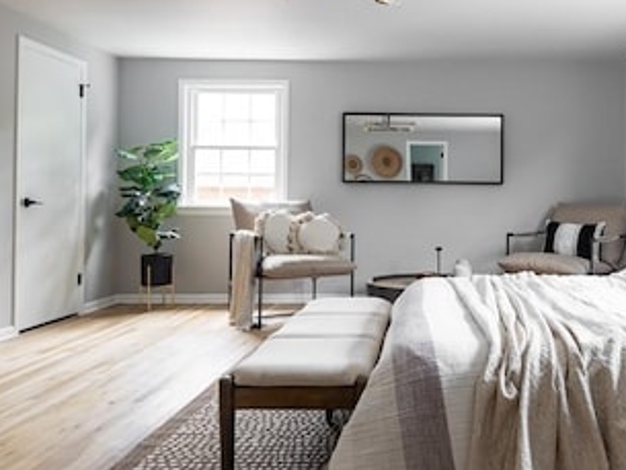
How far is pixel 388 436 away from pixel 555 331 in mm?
639

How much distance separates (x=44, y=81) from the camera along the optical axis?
5572 millimetres

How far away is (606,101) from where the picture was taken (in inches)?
236

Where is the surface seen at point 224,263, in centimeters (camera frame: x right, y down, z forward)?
(-82, 29, 664)

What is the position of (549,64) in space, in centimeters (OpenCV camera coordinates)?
(233, -169, 608)

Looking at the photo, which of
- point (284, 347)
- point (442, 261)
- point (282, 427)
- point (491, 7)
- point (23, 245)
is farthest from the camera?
point (442, 261)

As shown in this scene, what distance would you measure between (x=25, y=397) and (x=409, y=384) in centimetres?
249

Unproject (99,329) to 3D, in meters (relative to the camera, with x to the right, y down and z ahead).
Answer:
(-1.59, 0.74, 5.37)

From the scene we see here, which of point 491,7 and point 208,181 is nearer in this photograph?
point 491,7

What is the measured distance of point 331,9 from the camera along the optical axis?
4.76 meters

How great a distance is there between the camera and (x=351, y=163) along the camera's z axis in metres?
6.40

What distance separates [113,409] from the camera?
3234 mm

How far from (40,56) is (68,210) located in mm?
1240

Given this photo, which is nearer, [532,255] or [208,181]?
[532,255]

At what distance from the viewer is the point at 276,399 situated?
6.54ft

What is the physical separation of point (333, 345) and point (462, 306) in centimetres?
54

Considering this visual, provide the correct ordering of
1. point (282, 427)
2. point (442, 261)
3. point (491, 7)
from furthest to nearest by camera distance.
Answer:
point (442, 261) → point (491, 7) → point (282, 427)

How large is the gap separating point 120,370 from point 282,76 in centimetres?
357

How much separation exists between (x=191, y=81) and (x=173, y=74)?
0.19 m

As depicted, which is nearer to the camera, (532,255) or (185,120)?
(532,255)

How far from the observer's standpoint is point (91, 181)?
20.7 ft

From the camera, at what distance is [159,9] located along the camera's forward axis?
5099 millimetres

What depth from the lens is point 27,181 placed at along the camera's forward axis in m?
5.35
